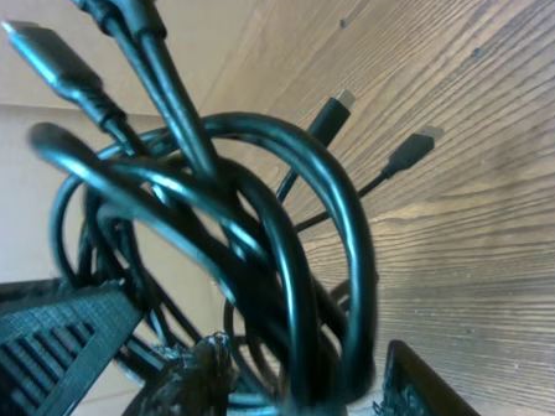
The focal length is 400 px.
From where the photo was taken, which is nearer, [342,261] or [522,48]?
[522,48]

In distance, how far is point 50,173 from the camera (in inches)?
36.29

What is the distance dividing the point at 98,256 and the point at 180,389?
8.6 centimetres

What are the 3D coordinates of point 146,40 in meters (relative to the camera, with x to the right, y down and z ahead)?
(-0.029, -0.037, 0.092)

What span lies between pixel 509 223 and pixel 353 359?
0.749ft

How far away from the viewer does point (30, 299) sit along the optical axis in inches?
5.44

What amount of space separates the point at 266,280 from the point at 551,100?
23.7 centimetres

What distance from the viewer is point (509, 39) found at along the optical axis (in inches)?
10.02

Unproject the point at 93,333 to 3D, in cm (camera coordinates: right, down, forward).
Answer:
(-6.0, 4.2, 13.8)

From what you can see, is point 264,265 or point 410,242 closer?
point 264,265

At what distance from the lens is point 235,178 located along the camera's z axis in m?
0.10

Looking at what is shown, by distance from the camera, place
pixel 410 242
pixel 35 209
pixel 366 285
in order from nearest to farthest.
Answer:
pixel 366 285, pixel 410 242, pixel 35 209

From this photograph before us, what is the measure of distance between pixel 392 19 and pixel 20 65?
657 millimetres

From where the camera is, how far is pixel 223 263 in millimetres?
90

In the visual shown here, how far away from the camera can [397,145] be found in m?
0.36

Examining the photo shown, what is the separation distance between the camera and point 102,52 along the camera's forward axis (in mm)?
713

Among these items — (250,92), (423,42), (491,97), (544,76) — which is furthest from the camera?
(250,92)

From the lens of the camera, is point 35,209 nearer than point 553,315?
No

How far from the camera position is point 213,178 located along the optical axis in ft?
0.30

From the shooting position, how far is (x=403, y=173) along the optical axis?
35.7cm

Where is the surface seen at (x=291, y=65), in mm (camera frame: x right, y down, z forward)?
(20, -189, 534)

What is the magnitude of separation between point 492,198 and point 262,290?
0.797ft

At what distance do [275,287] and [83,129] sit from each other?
3.256ft
